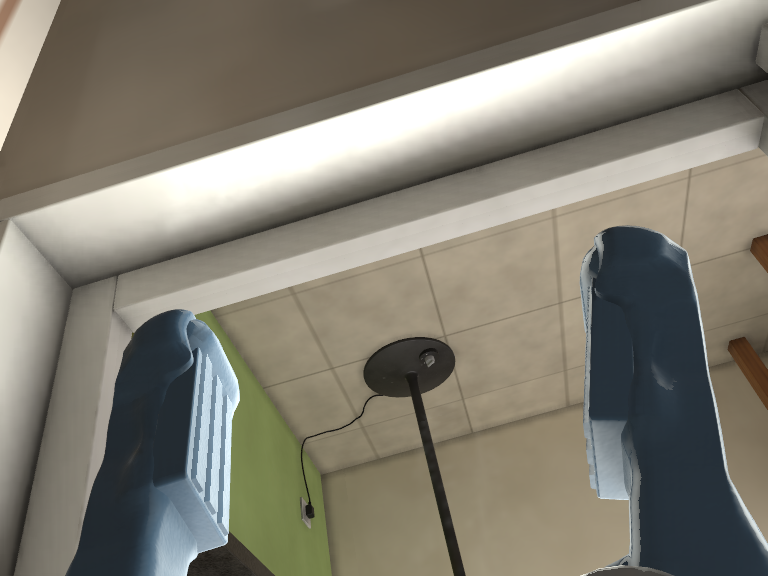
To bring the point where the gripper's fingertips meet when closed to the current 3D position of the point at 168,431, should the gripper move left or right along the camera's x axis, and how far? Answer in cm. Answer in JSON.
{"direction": "left", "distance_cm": 3.4}

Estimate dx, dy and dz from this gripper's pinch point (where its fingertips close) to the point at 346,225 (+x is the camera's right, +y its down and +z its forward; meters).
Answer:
(-0.032, -0.055, 0.411)

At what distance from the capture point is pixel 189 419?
101 millimetres

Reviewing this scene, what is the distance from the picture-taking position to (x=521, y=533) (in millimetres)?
2463

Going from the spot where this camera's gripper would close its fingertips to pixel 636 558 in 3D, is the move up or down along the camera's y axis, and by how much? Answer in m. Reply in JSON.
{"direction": "down", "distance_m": 0.021}

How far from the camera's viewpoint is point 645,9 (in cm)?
49.0

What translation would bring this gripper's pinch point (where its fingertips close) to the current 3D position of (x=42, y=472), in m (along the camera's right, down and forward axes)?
(-0.226, 0.115, 0.322)

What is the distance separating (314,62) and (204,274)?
0.661 ft

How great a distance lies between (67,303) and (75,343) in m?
0.05

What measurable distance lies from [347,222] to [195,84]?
0.648 feet

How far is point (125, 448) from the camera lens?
0.10m

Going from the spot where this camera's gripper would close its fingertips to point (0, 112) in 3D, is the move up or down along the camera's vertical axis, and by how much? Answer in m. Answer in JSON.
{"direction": "up", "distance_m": 0.105}

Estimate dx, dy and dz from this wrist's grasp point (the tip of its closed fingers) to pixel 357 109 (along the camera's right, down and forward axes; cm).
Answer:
(-2.2, -13.6, 37.1)

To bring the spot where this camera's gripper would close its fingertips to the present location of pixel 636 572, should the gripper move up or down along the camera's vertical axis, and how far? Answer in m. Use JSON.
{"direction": "down", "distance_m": 0.021}

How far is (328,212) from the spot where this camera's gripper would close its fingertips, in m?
0.43

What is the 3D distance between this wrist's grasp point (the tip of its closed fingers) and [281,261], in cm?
41.3

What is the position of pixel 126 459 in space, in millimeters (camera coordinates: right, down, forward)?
(-38, 25, 99)

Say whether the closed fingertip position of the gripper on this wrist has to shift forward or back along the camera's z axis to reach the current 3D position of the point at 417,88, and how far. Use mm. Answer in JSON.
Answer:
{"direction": "forward", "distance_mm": 370}

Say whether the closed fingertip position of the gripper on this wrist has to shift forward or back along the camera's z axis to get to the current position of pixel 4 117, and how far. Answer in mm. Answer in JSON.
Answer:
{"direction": "forward", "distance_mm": 262}

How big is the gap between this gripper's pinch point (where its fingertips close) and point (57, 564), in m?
0.37
